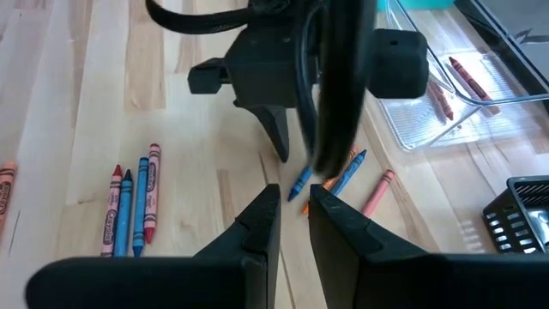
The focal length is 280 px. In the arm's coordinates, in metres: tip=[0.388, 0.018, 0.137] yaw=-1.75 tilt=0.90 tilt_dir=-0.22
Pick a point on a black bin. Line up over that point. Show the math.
Black bin: at (515, 215)
Going straight down, the gripper lands at: (276, 265)
Offset right in the image: about 0.196 m
Offset up in the image: about 0.034 m
Image right, in the arm's axes = (cos(yaw), sin(yaw)) = (cos(-1.75), sin(-1.75)) = (-0.178, -0.984)
Image up, in the arm's axes = (-sin(yaw), cos(yaw)) = (0.984, -0.178)
Move = offset right * image right + offset up * image up = 0.196 * (-0.178, -0.984) + 0.034 * (0.984, -0.178) = (-0.001, -0.199) m
New position = tip + move = (0.388, 0.018) + (-0.001, -0.199) = (0.387, -0.181) m
Distance to move = sqrt((-0.001)^2 + (-0.199)^2) = 0.199 m
Lined up before moving (within 0.02 m)? 0.199 >= 0.02, so no
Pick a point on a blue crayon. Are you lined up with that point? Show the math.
Blue crayon: at (124, 207)
Going straight down, the gripper lands at: (276, 265)
Offset right in the image: about -0.129 m
Offset up in the image: about 0.042 m
Image right, in the arm's axes = (cos(yaw), sin(yaw)) = (cos(-1.75), sin(-1.75)) = (-0.178, -0.984)
Image up, in the arm's axes = (-sin(yaw), cos(yaw)) = (0.984, -0.178)
Move = offset right * image right + offset up * image up = -0.129 * (-0.178, -0.984) + 0.042 * (0.984, -0.178) = (0.064, 0.119) m
New position = tip + move = (0.388, 0.018) + (0.064, 0.119) = (0.452, 0.137) m
Distance to move = sqrt(0.064^2 + 0.119^2) = 0.135 m
Lined up (within 0.02 m)? 0.135 >= 0.02, so no
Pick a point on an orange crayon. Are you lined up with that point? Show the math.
Orange crayon: at (376, 196)
Going straight down, the gripper lands at: (276, 265)
Offset right in the image: about 0.096 m
Offset up in the image: about 0.063 m
Image right, in the arm's axes = (cos(yaw), sin(yaw)) = (cos(-1.75), sin(-1.75)) = (-0.178, -0.984)
Image up, in the arm's axes = (-sin(yaw), cos(yaw)) = (0.984, -0.178)
Move = offset right * image right + offset up * image up = 0.096 * (-0.178, -0.984) + 0.063 * (0.984, -0.178) = (0.045, -0.106) m
New position = tip + move = (0.388, 0.018) + (0.045, -0.106) = (0.433, -0.088) m
Distance to move = sqrt(0.045^2 + (-0.106)^2) = 0.115 m
Lined up (within 0.02 m)? 0.115 >= 0.02, so no
